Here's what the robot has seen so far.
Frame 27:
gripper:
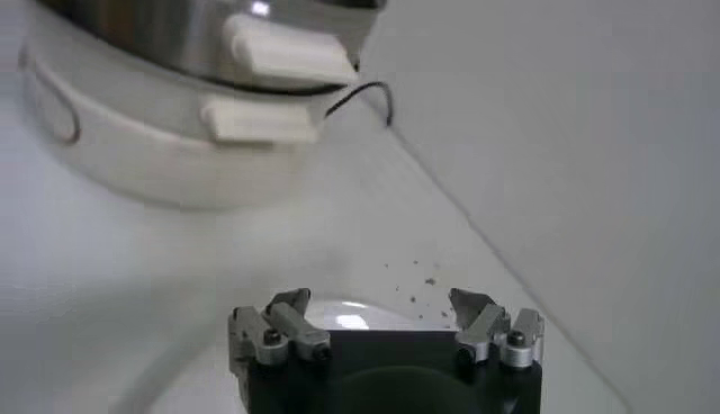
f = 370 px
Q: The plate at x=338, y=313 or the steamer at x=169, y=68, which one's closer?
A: The steamer is closer.
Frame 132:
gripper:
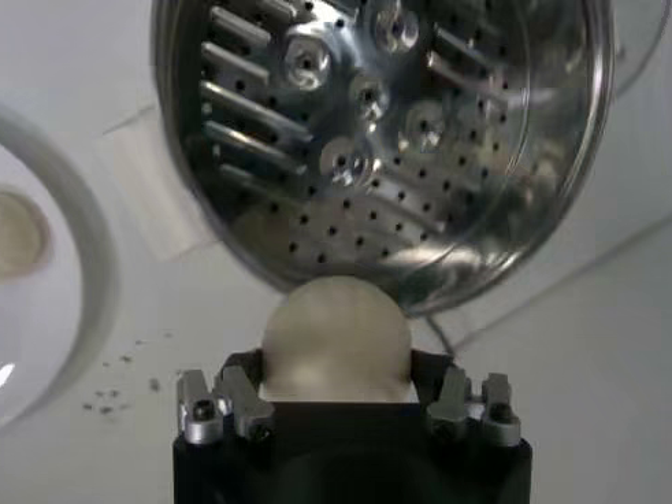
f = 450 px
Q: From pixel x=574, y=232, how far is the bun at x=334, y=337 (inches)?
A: Roughly 19.8 in.
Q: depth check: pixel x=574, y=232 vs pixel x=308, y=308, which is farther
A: Probably pixel x=574, y=232.
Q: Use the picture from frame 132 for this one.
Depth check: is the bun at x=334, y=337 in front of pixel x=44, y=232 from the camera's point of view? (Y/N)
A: Y
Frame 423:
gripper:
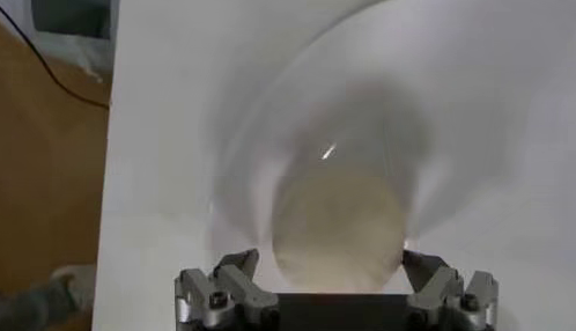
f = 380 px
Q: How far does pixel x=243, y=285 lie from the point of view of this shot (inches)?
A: About 6.4 in from the camera.
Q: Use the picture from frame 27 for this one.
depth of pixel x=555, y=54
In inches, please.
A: The camera is 17.4 in from pixel x=555, y=54.
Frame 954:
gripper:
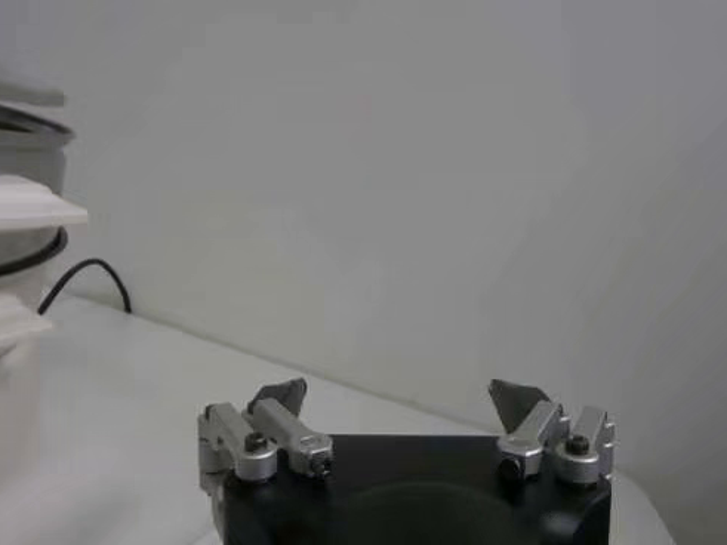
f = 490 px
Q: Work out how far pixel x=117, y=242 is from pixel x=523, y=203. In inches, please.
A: Straight line: 18.8 in.
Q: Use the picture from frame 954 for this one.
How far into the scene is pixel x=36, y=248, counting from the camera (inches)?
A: About 11.4 in from the camera.
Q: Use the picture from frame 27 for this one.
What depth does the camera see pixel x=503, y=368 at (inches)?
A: Depth: 5.7 in.
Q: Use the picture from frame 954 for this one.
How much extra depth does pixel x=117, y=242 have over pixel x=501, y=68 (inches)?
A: That's about 5.2 in.
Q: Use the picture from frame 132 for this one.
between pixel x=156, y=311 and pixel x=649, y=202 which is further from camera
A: I'd go with pixel x=649, y=202.
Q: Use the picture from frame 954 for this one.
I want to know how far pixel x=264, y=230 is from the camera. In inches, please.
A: 21.8 in, roughly.
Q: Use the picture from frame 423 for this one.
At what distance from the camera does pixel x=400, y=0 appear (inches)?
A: It's roughly 8.2 in from the lens.
